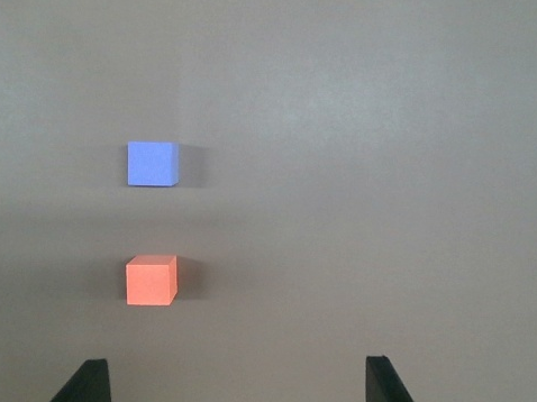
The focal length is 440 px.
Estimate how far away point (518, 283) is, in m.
0.69
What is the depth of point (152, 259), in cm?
65.1
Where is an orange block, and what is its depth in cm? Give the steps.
Location: (149, 272)
Edge pixels: (127, 280), (176, 280)
Size in the image = 176 - 127 = 49 px
Actual size ≈ 7.0 cm
Depth = focal length · actual size / size in the image = 440 · 7.0 / 49 = 62.9 cm
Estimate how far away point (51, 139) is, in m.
0.65
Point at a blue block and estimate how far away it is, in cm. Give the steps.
Location: (153, 160)
Edge pixels: (128, 163), (178, 163)
Size in the image = 178 - 128 = 50 px
Actual size ≈ 6.7 cm
Depth = focal length · actual size / size in the image = 440 · 6.7 / 50 = 59.0 cm
